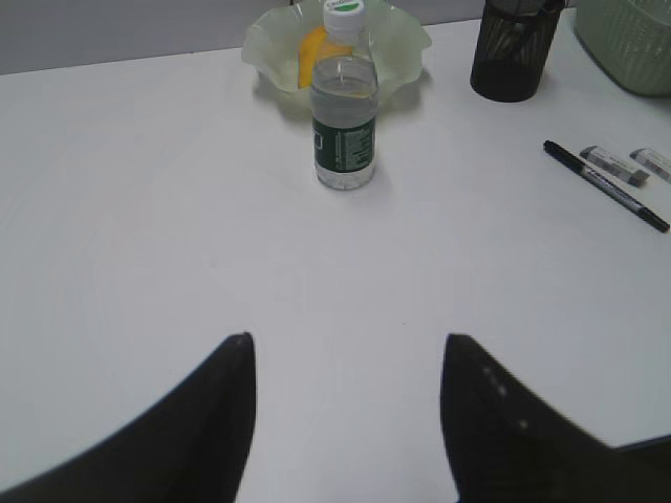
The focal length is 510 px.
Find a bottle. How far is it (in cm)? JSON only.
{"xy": [343, 91], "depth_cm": 42.5}
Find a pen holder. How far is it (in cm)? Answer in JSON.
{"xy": [518, 28], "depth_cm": 53.1}
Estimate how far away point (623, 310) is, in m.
0.41
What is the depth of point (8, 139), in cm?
56.1
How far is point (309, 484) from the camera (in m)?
0.33
